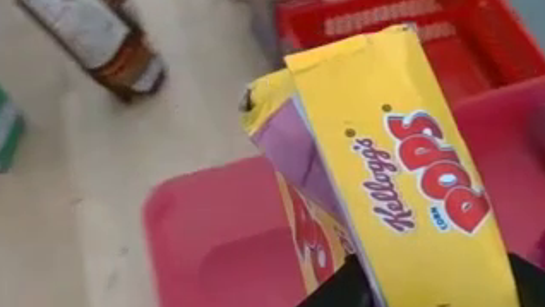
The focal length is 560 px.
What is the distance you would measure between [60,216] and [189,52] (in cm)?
15.4

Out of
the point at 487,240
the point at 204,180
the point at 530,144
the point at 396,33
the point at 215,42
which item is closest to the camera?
the point at 487,240

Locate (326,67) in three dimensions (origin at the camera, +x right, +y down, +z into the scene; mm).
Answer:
(11, -17, 109)

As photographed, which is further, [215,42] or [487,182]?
[215,42]

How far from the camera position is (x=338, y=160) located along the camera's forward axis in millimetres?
98

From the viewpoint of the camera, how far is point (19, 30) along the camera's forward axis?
480 millimetres

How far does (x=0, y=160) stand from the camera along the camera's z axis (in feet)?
1.290

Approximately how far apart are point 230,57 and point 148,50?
60 millimetres

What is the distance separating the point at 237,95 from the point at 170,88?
1.95 inches

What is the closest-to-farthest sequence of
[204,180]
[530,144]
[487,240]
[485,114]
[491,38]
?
[487,240] < [204,180] < [485,114] < [530,144] < [491,38]

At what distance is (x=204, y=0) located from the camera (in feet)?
1.575

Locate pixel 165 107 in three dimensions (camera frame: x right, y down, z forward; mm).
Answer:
(-74, -32, 418)

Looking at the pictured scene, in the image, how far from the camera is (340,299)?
0.082 meters

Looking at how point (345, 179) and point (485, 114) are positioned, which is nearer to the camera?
point (345, 179)

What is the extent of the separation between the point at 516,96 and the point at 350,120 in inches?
10.37

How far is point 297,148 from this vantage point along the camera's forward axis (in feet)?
0.356

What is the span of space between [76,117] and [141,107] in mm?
44

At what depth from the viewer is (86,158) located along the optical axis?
399 mm

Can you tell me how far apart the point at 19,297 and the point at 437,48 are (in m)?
0.324

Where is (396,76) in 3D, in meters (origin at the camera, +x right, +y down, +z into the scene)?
(0.024, -0.015, 0.106)

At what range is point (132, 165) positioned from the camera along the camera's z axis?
1.287 ft

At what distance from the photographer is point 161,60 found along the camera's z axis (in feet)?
1.420

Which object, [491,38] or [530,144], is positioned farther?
[491,38]
